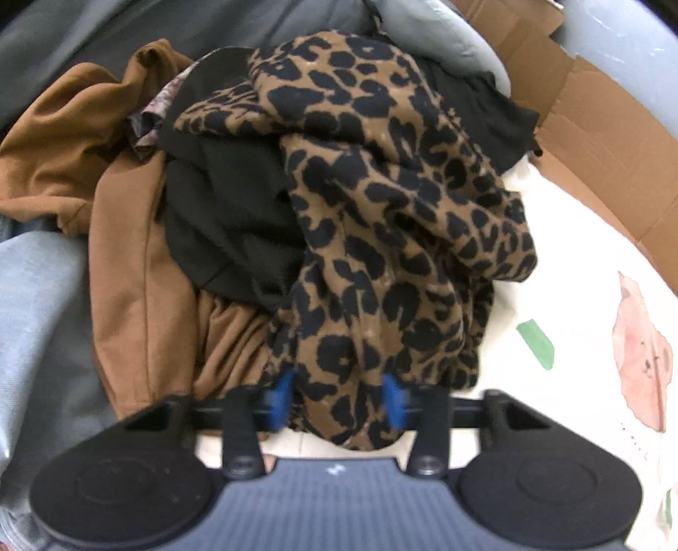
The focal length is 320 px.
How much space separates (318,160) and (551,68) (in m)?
0.463

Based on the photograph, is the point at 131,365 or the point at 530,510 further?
the point at 131,365

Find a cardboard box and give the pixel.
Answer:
(593, 114)

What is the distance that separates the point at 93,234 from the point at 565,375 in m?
0.434

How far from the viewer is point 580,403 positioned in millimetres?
244

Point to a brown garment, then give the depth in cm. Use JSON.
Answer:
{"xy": [131, 271], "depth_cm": 17.9}

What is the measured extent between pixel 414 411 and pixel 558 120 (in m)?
0.518

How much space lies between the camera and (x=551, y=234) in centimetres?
34.9

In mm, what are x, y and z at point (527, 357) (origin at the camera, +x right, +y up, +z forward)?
(187, -62, 264)

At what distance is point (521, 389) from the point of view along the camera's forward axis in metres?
0.249

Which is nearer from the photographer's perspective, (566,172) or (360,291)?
(360,291)

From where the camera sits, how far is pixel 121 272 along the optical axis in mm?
172

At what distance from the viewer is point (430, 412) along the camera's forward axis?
7.7 centimetres

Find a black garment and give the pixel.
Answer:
(229, 229)

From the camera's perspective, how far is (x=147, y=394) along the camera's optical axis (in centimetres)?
16.6

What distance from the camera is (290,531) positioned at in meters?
0.044

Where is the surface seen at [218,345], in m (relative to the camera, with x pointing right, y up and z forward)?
(-0.084, -0.036, 0.208)

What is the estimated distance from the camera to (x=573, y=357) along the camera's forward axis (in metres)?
0.269

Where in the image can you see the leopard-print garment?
[381, 237]

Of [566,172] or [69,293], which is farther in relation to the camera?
[566,172]

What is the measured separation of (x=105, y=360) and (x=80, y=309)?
0.120 ft
